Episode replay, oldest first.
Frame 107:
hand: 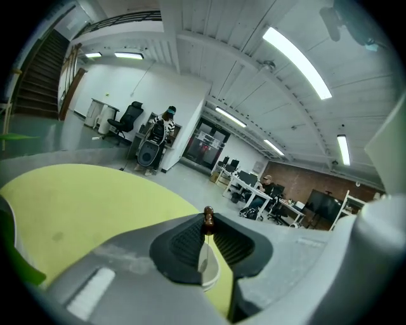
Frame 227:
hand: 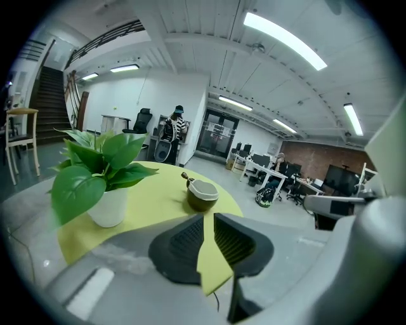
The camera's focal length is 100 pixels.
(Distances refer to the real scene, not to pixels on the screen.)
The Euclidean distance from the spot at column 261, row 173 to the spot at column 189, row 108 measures 293 cm.
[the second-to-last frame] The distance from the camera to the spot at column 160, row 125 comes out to 157 cm.
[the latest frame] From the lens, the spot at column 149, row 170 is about 14 cm away.
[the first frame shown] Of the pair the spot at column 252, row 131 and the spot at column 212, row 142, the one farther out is the spot at column 212, row 142.
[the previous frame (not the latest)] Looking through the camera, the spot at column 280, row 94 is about 138 cm away.
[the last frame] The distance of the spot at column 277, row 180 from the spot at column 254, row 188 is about 72 cm.
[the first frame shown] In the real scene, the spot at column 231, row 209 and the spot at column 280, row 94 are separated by 280 cm, point to point.
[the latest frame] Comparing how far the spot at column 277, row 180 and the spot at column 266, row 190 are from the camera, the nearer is the spot at column 266, row 190.
